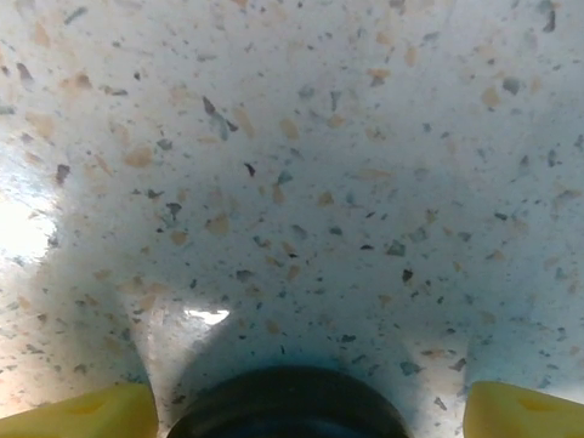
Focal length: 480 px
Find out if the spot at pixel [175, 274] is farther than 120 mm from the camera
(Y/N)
N.

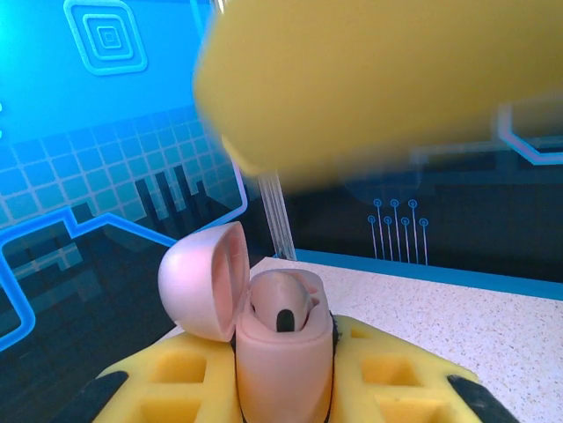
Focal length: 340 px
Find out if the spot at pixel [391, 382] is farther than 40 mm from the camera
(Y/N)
Y.

